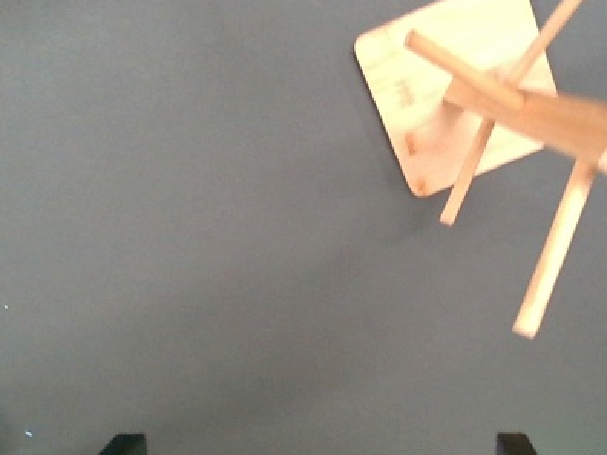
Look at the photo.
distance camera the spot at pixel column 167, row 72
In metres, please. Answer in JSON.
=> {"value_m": 0.56}
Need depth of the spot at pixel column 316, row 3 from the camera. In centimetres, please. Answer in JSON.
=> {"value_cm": 54}
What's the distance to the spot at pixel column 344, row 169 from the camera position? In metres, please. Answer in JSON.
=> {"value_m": 0.58}
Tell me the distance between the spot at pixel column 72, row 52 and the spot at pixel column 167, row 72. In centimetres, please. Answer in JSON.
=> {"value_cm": 9}
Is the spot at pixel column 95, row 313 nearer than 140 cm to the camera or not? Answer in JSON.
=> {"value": true}
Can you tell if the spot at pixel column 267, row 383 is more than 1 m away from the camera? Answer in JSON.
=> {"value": false}
